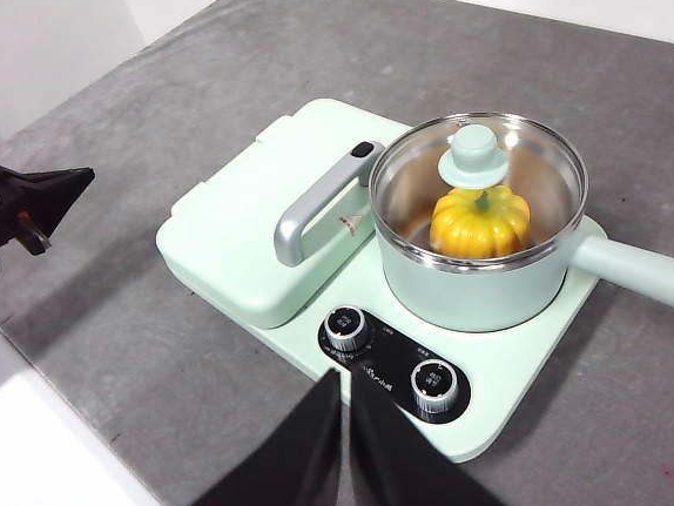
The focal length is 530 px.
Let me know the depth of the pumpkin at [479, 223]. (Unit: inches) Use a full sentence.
The camera is separated from the pumpkin at [479, 223] by 16.4 inches.

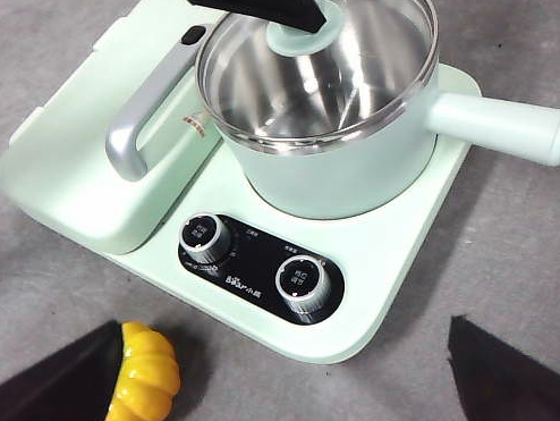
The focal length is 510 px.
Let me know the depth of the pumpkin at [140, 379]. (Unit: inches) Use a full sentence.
The camera is separated from the pumpkin at [140, 379] by 13.7 inches.

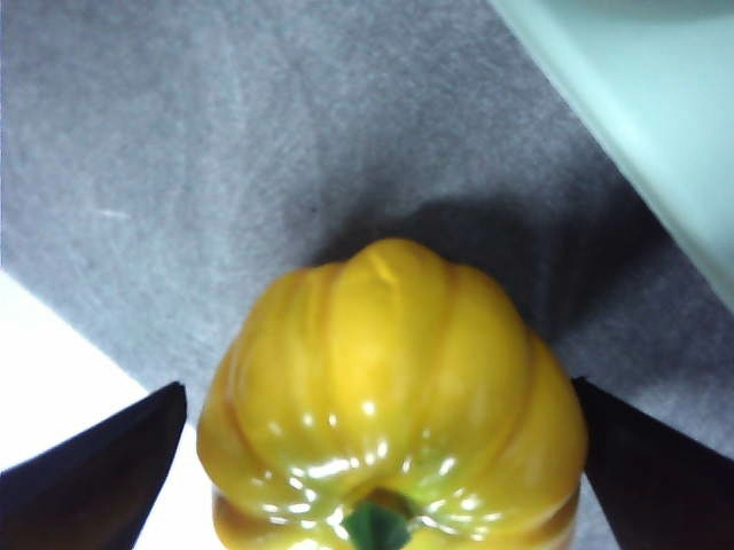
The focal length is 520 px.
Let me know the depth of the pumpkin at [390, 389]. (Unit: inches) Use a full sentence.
The camera is separated from the pumpkin at [390, 389] by 3.4 inches.

